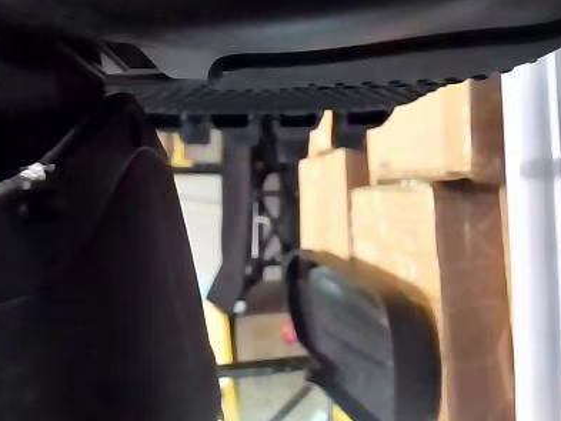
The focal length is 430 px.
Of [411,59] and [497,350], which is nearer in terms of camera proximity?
[411,59]

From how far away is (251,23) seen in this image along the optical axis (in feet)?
0.179

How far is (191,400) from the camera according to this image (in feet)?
0.241

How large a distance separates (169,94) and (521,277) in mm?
290

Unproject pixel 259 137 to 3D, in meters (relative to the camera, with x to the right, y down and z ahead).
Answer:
(-0.006, -0.022, 0.128)

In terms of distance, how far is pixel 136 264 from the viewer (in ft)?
0.198

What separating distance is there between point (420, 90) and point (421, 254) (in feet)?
1.012

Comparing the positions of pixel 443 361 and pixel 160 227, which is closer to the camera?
pixel 160 227

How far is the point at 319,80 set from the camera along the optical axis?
7.8cm

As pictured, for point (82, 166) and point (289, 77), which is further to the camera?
point (289, 77)

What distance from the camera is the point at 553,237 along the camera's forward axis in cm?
31.2

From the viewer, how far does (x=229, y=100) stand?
0.322 feet

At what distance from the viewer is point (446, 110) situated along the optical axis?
352 mm

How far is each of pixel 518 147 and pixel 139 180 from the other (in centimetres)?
29.8

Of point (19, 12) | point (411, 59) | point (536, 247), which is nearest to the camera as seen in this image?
point (19, 12)

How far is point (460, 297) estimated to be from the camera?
1.229ft

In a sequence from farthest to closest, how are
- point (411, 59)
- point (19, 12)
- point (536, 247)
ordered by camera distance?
point (536, 247) → point (411, 59) → point (19, 12)

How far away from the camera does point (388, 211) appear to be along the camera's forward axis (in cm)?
42.0

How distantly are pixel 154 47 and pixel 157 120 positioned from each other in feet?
0.187

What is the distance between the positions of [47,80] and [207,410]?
61 mm

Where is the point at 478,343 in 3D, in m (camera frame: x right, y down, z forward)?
(0.157, 0.106, 0.384)

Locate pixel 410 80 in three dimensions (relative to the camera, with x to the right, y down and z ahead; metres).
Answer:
(0.023, -0.024, 0.081)

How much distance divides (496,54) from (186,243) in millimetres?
59
